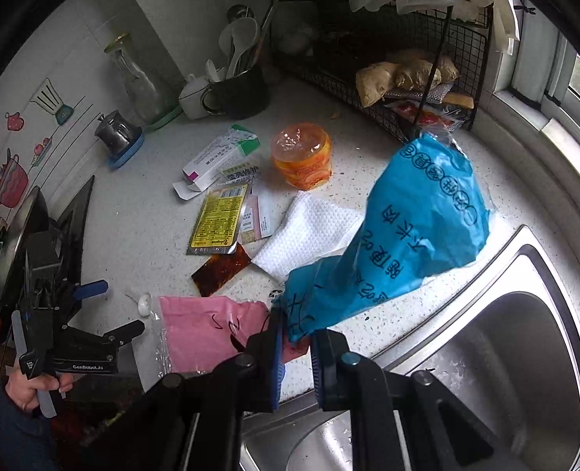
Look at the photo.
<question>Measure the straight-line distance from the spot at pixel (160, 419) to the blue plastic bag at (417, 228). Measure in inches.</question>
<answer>About 3.5 inches.</answer>
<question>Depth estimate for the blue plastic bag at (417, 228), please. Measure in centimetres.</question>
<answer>About 5.7 centimetres.</answer>
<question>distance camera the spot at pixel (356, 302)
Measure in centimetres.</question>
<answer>About 7.3 centimetres.</answer>
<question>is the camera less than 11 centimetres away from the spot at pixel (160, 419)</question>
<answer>Yes.</answer>
